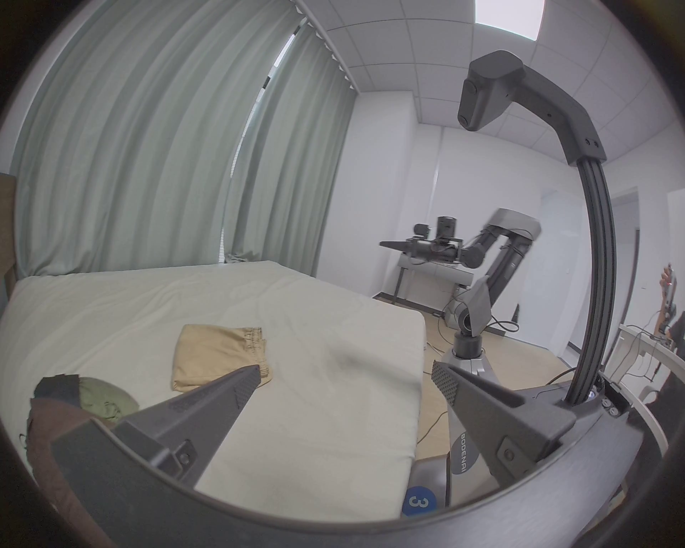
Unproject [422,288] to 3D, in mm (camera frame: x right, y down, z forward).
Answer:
(1175, 213, 2593)

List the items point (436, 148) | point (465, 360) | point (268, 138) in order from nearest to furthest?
point (465, 360) < point (268, 138) < point (436, 148)

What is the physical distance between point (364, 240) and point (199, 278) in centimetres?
180.2

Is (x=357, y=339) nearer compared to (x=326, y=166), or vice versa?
(x=357, y=339)

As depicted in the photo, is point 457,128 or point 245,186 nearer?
point 245,186

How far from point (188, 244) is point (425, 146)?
327.3 centimetres

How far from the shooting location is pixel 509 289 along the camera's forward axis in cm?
210.7

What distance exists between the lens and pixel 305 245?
2204 mm

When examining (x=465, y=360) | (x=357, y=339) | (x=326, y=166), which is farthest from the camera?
(x=326, y=166)

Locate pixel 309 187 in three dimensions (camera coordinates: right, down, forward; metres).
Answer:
(-0.364, -0.946, 1.898)

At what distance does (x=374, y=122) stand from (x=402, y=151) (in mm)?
574

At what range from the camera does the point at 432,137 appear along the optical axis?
2.356 m

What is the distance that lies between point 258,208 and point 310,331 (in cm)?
123.1

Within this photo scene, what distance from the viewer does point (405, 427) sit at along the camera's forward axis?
1.129 feet

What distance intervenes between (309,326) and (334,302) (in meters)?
0.356

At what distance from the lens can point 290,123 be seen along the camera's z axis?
135.3 cm

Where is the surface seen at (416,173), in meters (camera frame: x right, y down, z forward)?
(1.127, -1.535, 2.505)

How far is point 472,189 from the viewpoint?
2242 millimetres

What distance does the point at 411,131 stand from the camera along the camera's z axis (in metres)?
2.180

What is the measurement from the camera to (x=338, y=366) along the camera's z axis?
20.94 inches

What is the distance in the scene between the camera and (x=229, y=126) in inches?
37.54

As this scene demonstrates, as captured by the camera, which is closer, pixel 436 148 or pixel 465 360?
pixel 465 360

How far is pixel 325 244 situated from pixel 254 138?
1494mm
